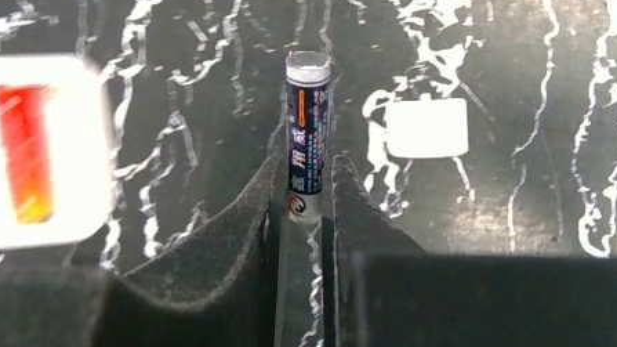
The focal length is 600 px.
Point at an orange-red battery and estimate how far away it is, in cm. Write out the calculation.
Location: (17, 98)
Edge pixels: (20, 86), (27, 223)
Apparent size = √((27 - 20)² + (223 - 86)²) = 137 px
True size ≈ 4.0 cm
Distance from the camera = focal length · true size / apparent size = 600 · 4.0 / 137 = 17.5 cm
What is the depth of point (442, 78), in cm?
37.4
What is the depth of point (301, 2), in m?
0.398
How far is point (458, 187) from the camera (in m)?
0.375
